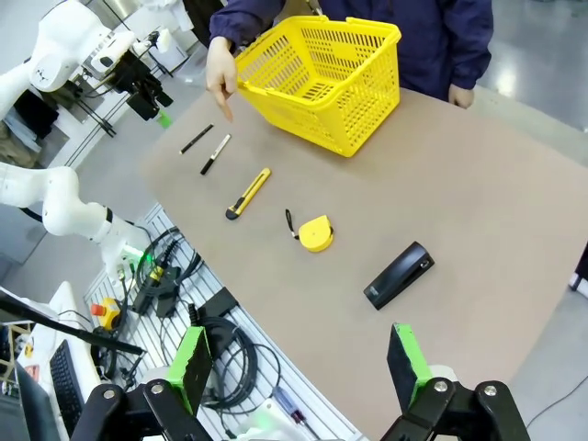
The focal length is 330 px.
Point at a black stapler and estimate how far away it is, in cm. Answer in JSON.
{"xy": [415, 261], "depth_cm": 46.4}
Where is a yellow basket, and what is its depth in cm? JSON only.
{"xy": [319, 77], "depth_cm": 83.1}
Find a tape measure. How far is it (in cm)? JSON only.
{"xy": [315, 234], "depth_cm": 59.3}
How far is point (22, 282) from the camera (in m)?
3.192
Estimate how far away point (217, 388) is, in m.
0.697
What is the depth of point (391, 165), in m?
0.620
